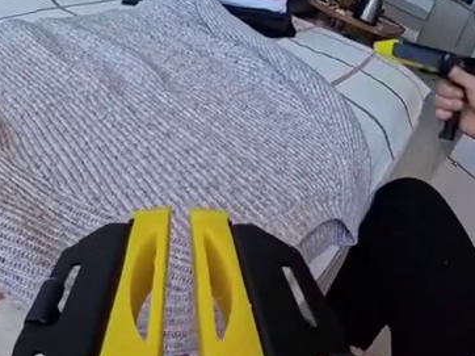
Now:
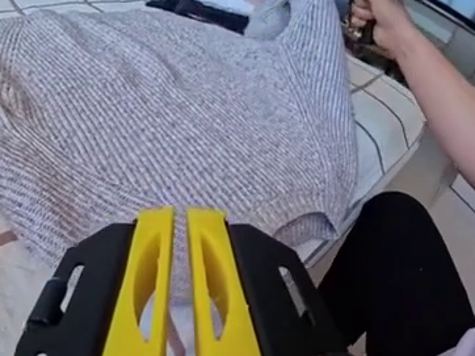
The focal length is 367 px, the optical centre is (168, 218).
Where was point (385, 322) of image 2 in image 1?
[414, 324]
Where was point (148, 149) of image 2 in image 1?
[144, 167]
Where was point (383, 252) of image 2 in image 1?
[403, 246]
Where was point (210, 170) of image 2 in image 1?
[216, 184]
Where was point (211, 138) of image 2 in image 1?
[212, 146]
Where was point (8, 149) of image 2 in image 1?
out of view
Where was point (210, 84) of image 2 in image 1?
[202, 84]
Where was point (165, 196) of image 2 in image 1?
hidden
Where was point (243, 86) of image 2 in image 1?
[238, 81]
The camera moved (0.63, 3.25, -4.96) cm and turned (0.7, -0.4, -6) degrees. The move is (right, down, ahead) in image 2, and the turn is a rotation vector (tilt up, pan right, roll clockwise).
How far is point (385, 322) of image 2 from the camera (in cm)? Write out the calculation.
In image 1: (414, 324)
Lens distortion: too large to triangulate
Depth ≈ 51.3 cm
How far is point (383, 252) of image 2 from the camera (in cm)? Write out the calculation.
In image 1: (403, 246)
Lens distortion: too large to triangulate
Depth ≈ 57.5 cm
